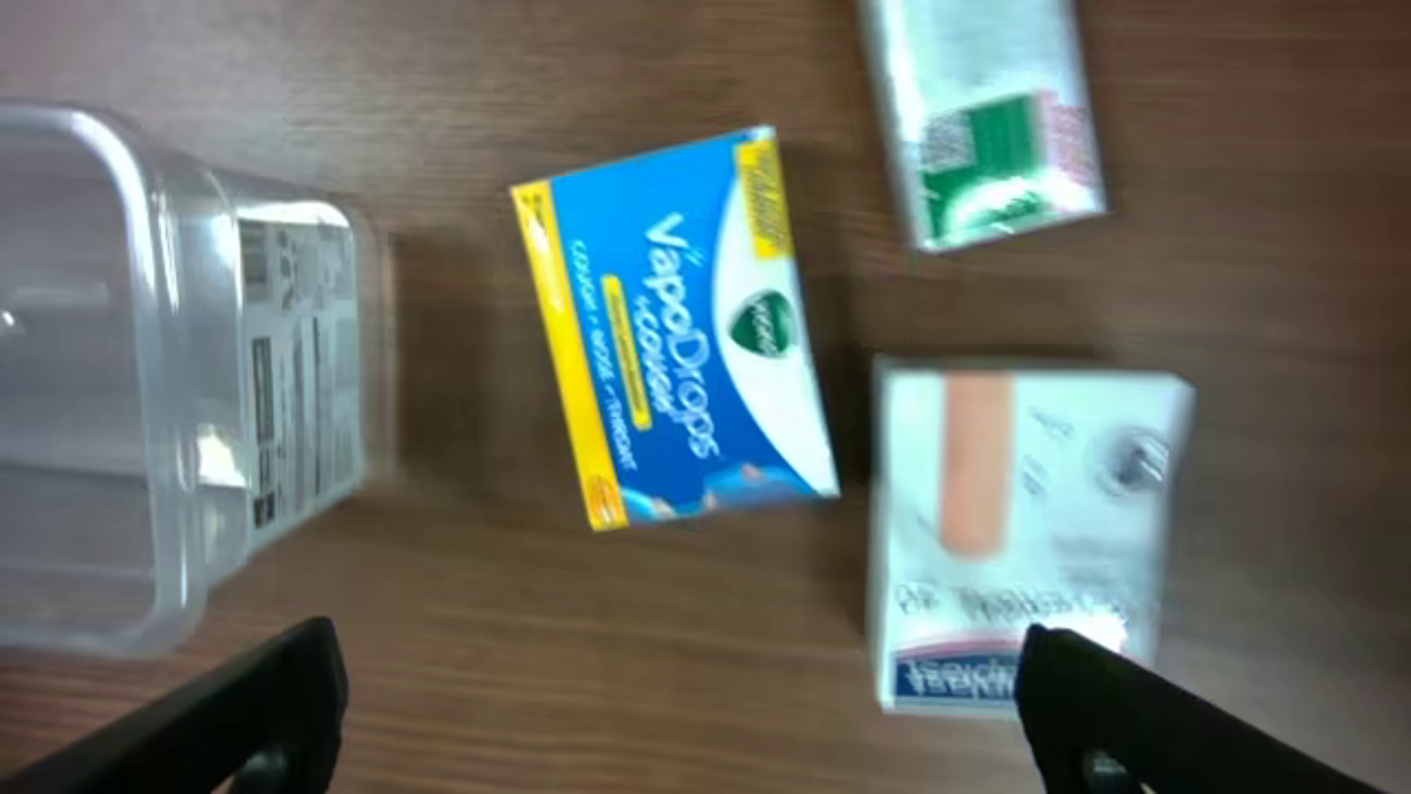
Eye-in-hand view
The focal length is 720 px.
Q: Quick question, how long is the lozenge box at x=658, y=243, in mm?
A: around 109 millimetres
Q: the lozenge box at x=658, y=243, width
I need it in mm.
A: Looks like 77 millimetres.
